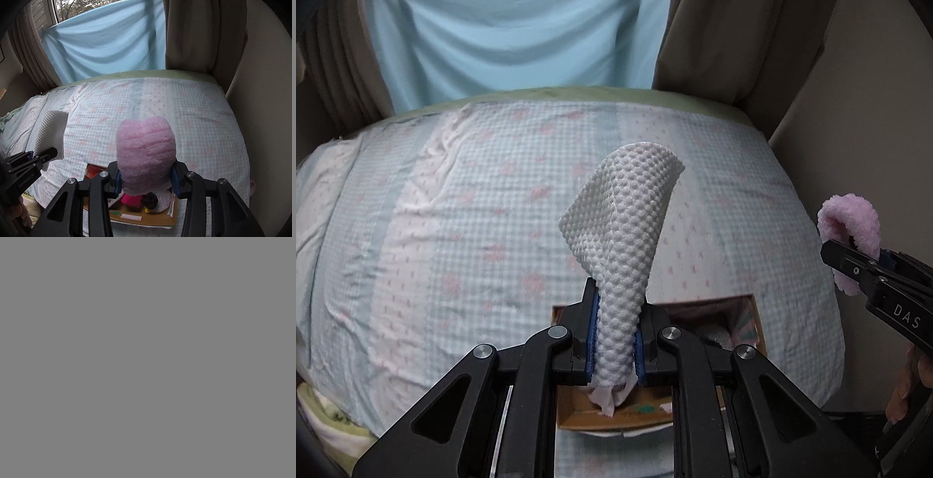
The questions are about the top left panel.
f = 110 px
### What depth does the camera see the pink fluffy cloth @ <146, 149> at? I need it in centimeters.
approximately 8.8 cm

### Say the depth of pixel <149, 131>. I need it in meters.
approximately 0.094 m

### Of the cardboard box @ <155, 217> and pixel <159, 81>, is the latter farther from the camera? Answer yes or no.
yes

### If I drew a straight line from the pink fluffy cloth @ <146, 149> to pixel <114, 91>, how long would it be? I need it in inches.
approximately 25.8 in

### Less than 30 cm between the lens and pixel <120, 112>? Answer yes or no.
no

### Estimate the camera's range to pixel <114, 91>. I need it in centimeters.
approximately 66.7 cm

